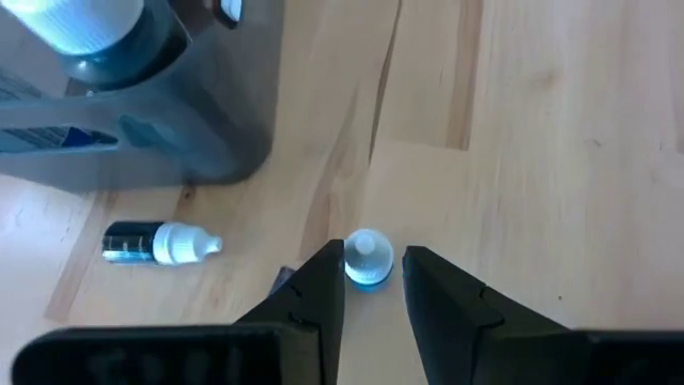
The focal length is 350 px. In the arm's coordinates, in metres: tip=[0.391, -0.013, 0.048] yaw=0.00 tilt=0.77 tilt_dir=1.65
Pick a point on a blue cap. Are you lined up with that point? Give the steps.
Blue cap: pixel (368, 260)
Spot straight below the gripper: (376, 259)
Gap right in the image ~ -0.003 m
Gap up in the image ~ 0.000 m
Image right, in the arm's axes = (cos(yaw), sin(yaw)) = (cos(0.00), sin(0.00)) = (1.000, 0.000)
Image up, in the arm's axes = (-sin(yaw), cos(yaw)) = (0.000, 1.000)
Move = gap right * image right + gap up * image up = -0.003 * (1.000, 0.000) + 0.000 * (0.000, 1.000) = (-0.003, 0.000) m
New position = tip + move = (0.391, -0.013) + (-0.003, 0.000) = (0.388, -0.013) m
Length of the move = sqrt((-0.003)**2 + 0.000**2) = 0.003 m
Lined up (within 0.02 m)? 0.003 < 0.02, so yes
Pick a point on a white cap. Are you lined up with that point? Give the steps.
White cap: pixel (160, 245)
Spot straight below the gripper: (376, 259)
Gap right in the image ~ -0.083 m
Gap up in the image ~ 0.009 m
Image right, in the arm's axes = (cos(yaw), sin(yaw)) = (cos(0.00), sin(0.00)) = (1.000, 0.000)
Image up, in the arm's axes = (-sin(yaw), cos(yaw)) = (0.000, 1.000)
Move = gap right * image right + gap up * image up = -0.083 * (1.000, 0.000) + 0.009 * (0.000, 1.000) = (-0.083, 0.009) m
New position = tip + move = (0.391, -0.013) + (-0.083, 0.009) = (0.308, -0.004) m
Length of the move = sqrt((-0.083)**2 + 0.009**2) = 0.083 m
Lined up (within 0.02 m)? 0.083 >= 0.02, so no
